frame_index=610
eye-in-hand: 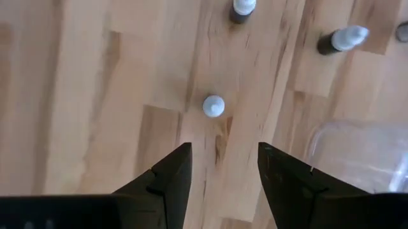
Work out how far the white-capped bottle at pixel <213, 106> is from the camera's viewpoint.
Approximately 16.8 centimetres.
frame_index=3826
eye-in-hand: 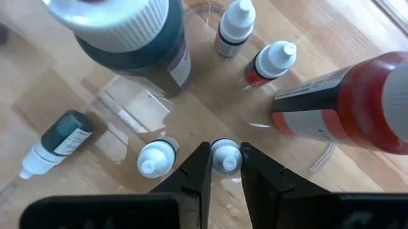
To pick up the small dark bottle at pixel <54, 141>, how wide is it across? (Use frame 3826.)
Maybe 1.8 centimetres.
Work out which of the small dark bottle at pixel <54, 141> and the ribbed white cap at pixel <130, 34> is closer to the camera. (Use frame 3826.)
The ribbed white cap is nearer the lens.
